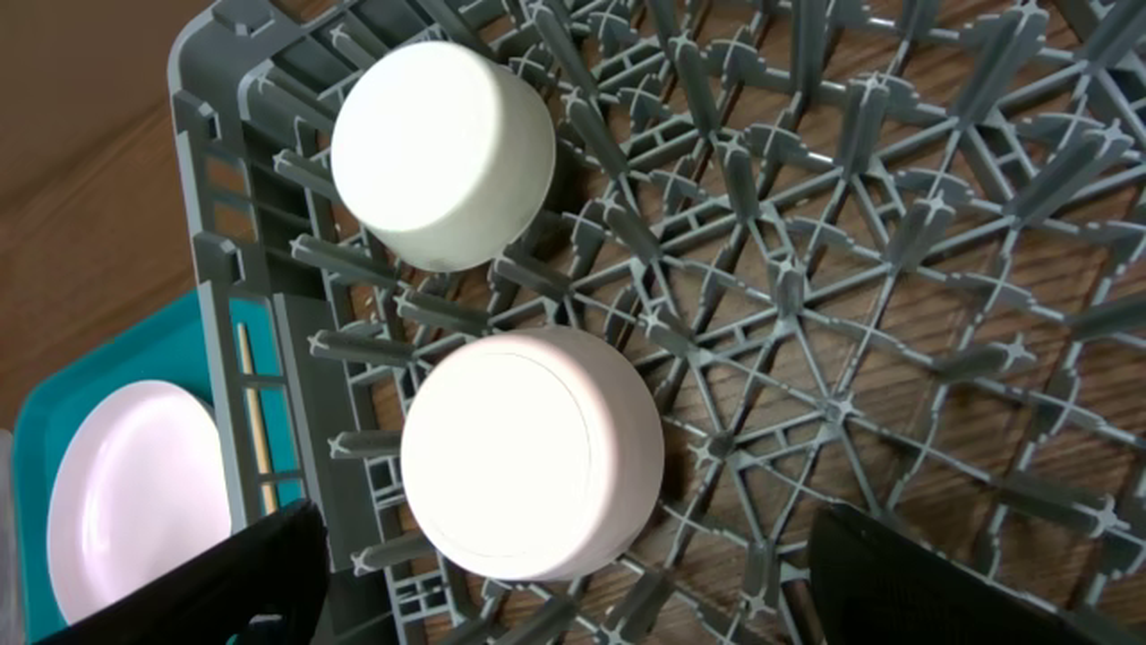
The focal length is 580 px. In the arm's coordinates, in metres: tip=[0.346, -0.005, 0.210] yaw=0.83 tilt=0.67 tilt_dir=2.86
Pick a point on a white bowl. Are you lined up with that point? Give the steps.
White bowl: at (530, 436)
Spot straight below the gripper: (704, 456)
Gap right in the image ≈ -0.058 m
Gap up in the image ≈ 0.011 m
Image right, in the arm's axes = (cos(yaw), sin(yaw)) = (cos(0.83), sin(0.83)) = (0.675, 0.738)
Image up, in the arm's axes = (-sin(yaw), cos(yaw)) = (-0.738, 0.675)
Move = gap right × image right + gap up × image up = -0.058 × (0.675, 0.738) + 0.011 × (-0.738, 0.675) = (-0.047, -0.035) m
Goal = tip + move = (0.346, -0.005) + (-0.047, -0.035) = (0.299, -0.040) m
Length of the move = √((-0.047)² + (-0.035)²) = 0.059 m
Lined up (within 0.02 m)? 0.059 ≥ 0.02, so no
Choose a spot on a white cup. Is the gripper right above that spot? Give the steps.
White cup: at (443, 144)
Spot straight below the gripper: (704, 456)
Gap right in the image ≈ -0.106 m
Gap up in the image ≈ 0.141 m
Image right, in the arm's axes = (cos(yaw), sin(yaw)) = (cos(0.83), sin(0.83)) = (0.675, 0.738)
Image up, in the arm's axes = (-sin(yaw), cos(yaw)) = (-0.738, 0.675)
Move = gap right × image right + gap up × image up = -0.106 × (0.675, 0.738) + 0.141 × (-0.738, 0.675) = (-0.176, 0.017) m
Goal = tip + move = (0.346, -0.005) + (-0.176, 0.017) = (0.170, 0.012) m
Length of the move = √((-0.176)² + 0.017²) = 0.177 m
Lined up (within 0.02 m)? 0.177 ≥ 0.02, so no
